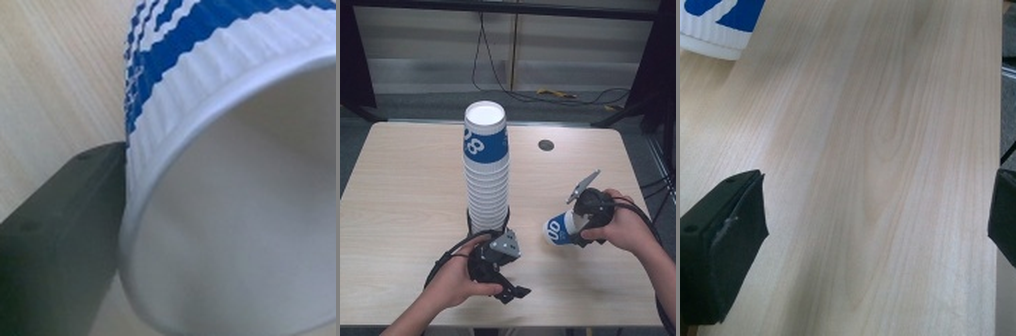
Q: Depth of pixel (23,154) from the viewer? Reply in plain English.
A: Looks like 0.185 m.
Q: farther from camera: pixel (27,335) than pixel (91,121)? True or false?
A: False.
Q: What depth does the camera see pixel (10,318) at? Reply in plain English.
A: Roughly 0.071 m.
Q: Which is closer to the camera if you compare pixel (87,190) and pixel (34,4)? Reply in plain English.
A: Should be pixel (87,190).
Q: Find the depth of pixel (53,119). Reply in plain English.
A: I'd estimate 0.183 m.
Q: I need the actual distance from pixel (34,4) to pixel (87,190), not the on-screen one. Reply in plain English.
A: roughly 0.131 m
